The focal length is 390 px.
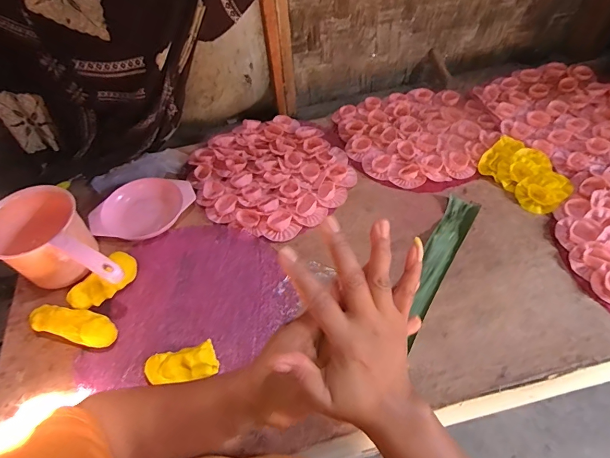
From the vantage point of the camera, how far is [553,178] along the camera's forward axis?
0.73 metres

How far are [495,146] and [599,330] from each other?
15.14 inches

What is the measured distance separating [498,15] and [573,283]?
764 mm

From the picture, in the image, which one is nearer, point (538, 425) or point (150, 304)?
point (150, 304)

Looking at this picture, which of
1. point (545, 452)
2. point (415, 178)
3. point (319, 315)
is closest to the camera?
point (319, 315)

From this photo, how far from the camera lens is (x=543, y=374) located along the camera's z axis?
0.55m

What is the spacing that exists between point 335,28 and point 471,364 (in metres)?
0.81

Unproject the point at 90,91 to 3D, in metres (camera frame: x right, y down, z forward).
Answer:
(-0.413, -0.266, 0.749)

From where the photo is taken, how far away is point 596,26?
99.0 cm

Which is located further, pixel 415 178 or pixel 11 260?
pixel 415 178

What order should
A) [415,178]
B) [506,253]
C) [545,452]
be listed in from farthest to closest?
[545,452] > [415,178] > [506,253]

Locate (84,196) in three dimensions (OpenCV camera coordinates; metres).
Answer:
(-0.458, -0.067, 0.808)

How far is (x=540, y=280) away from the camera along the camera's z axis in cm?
63.0

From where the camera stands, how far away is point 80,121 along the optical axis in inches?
31.20

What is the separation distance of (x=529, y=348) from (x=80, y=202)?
0.86 m

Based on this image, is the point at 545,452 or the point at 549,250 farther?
the point at 545,452

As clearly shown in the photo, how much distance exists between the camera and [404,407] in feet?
0.99

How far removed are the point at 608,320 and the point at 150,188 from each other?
0.81m

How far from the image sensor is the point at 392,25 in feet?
3.19

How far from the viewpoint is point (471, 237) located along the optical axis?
2.246ft

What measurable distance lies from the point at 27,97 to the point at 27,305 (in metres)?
0.39

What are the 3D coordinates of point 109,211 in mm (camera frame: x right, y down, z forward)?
(-372, -34, 741)

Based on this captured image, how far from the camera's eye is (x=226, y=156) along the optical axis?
828 millimetres
